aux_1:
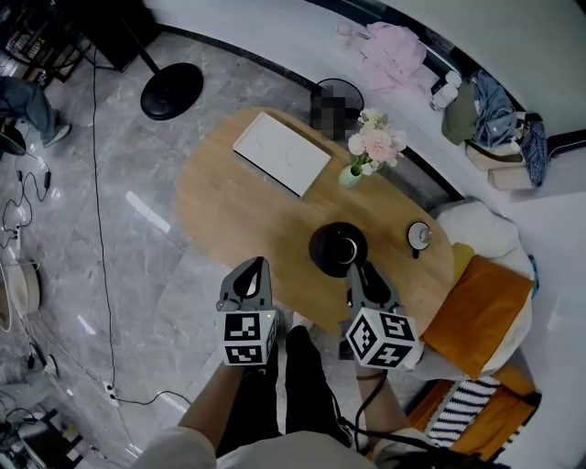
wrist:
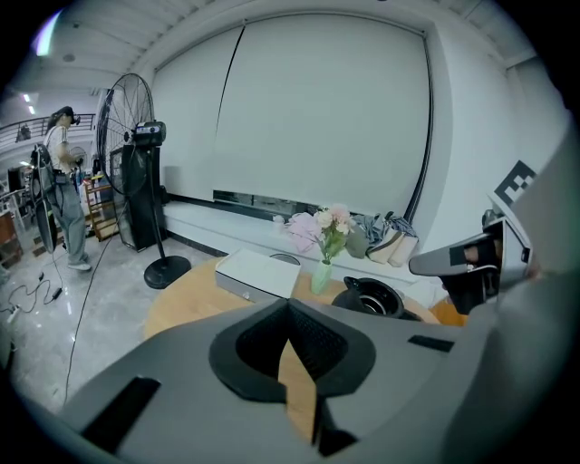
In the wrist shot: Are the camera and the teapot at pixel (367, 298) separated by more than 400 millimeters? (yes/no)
no
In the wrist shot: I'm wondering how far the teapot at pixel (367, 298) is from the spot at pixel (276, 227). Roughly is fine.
Measured point to point, the spot at pixel (276, 227) and the teapot at pixel (367, 298) are 876 millimeters apart.
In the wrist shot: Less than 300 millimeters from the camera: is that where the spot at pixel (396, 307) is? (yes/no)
yes
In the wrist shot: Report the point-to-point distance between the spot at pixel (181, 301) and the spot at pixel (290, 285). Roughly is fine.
The 3D distance between the spot at pixel (181, 301) and the spot at pixel (290, 285) comes to 341 millimeters.
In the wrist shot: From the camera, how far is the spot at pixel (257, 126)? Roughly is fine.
The depth of the spot at pixel (257, 126) is 906 millimeters.
